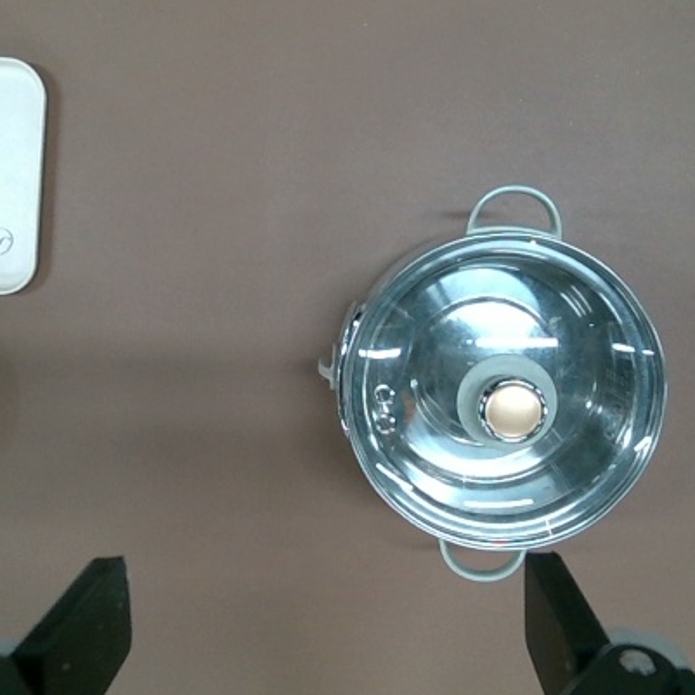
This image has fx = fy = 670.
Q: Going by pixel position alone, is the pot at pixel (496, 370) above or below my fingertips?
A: In the photo, the pot at pixel (496, 370) is above the fingertips.
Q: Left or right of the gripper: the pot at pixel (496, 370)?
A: Right, judging by the image.
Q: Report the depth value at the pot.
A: About 46.9 cm.
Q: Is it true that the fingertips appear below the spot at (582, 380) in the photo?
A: Yes.
